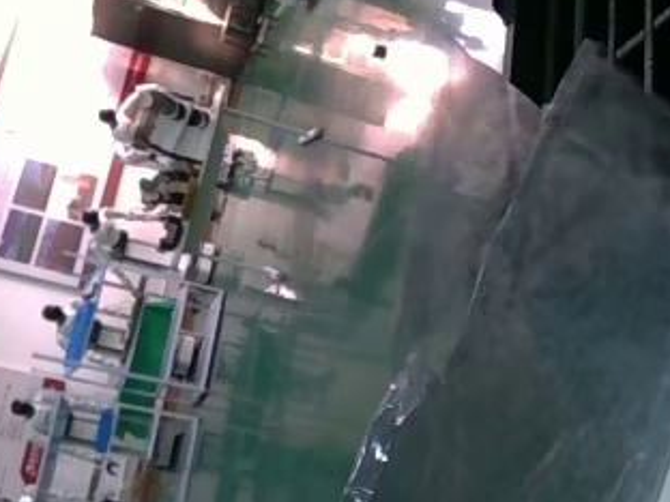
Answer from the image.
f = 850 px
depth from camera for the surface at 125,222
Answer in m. 6.70 meters.
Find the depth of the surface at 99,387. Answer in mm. It's 6391 millimeters away.
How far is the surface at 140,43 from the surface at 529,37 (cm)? That's roughly 733 centimeters.
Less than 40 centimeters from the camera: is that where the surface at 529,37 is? No.
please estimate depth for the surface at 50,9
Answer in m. Around 7.75 meters.
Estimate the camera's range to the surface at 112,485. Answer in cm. Roughly 640 centimeters.
